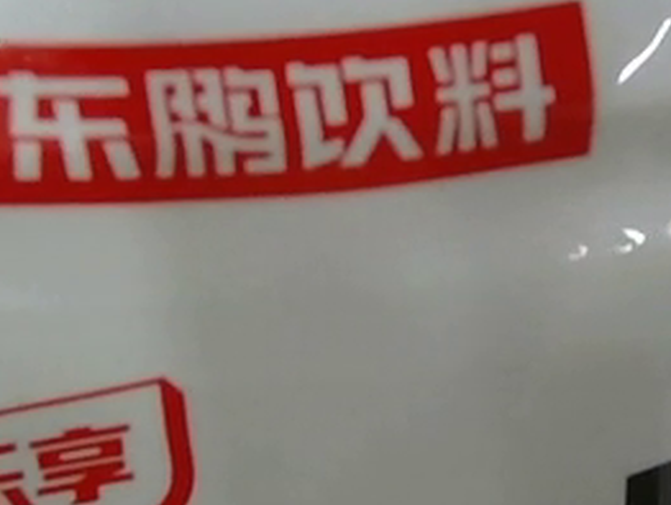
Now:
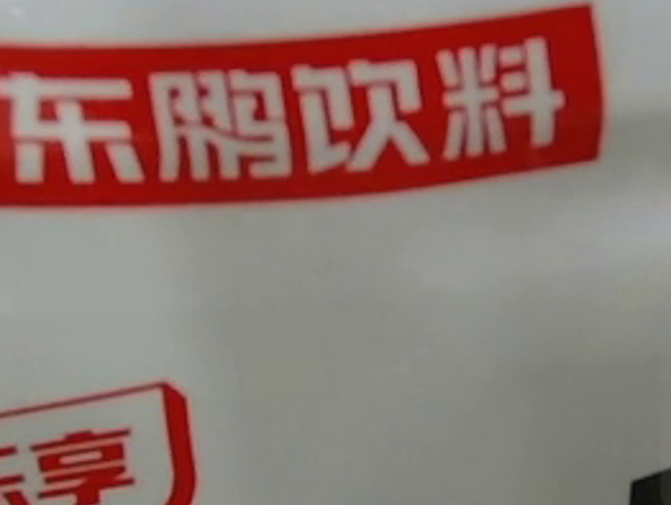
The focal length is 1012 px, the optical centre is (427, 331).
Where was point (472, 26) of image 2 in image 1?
moved
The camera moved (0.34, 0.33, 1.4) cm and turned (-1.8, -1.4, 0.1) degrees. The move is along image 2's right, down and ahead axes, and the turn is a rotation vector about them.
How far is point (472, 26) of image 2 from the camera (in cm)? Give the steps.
Match in image 1: it moved, so can't triangulate
Estimated depth ≈ 4.2 cm
